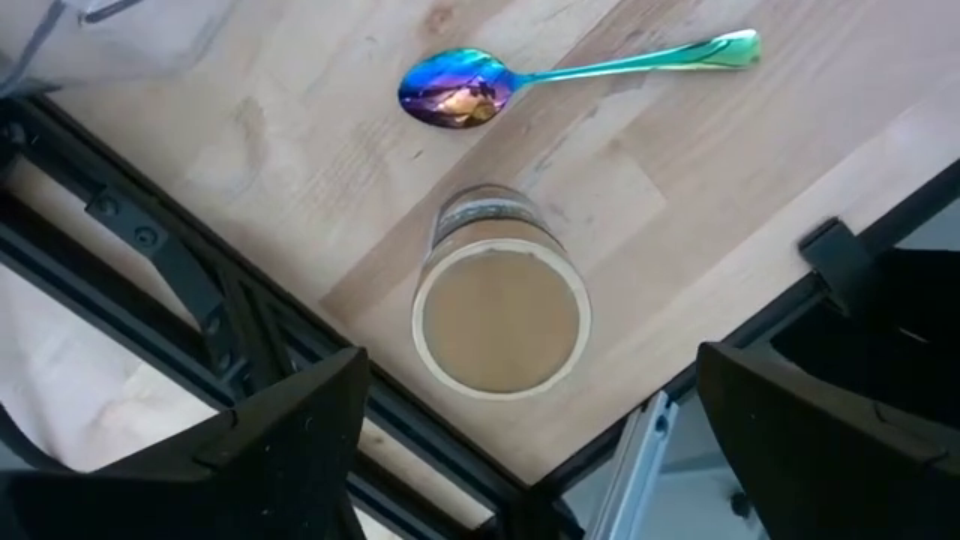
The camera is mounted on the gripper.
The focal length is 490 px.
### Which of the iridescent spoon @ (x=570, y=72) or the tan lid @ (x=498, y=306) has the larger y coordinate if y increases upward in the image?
the iridescent spoon

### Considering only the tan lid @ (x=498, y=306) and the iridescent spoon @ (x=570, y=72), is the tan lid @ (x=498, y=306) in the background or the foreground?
the foreground

